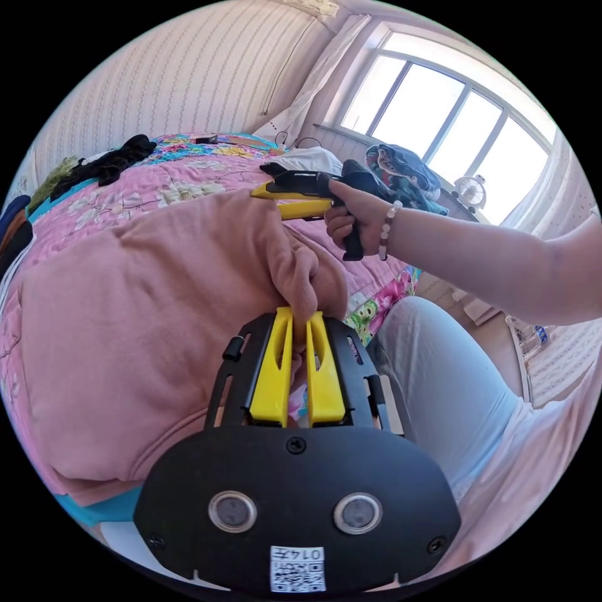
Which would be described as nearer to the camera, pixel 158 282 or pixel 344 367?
pixel 344 367

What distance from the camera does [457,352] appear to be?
0.235 meters

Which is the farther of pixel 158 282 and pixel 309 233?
pixel 309 233

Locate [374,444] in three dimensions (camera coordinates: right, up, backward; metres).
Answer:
(0.023, -0.045, -0.044)

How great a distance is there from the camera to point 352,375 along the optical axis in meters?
0.075

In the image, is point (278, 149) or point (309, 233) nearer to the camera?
point (309, 233)

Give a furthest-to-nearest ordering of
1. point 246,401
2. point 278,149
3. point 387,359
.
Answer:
point 278,149 > point 387,359 > point 246,401

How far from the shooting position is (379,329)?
397mm

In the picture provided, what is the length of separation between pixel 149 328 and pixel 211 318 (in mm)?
65

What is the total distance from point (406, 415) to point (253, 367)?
0.314 meters

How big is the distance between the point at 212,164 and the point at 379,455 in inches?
30.17

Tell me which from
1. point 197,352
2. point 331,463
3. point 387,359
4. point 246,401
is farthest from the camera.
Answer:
point 387,359

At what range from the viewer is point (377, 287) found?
0.355 meters

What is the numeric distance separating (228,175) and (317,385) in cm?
61.9

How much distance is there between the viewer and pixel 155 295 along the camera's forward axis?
148 mm

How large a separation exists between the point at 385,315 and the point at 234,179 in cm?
57.0

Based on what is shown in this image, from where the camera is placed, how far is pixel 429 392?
0.759 ft

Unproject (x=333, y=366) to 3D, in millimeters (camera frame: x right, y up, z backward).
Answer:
(14, -28, -80)

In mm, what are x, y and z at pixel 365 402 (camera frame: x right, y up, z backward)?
(25, -39, -63)

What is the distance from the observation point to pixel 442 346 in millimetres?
261

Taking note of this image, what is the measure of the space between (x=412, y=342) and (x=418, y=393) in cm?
10.5

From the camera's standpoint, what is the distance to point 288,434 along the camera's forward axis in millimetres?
48

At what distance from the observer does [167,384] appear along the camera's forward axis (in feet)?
0.386
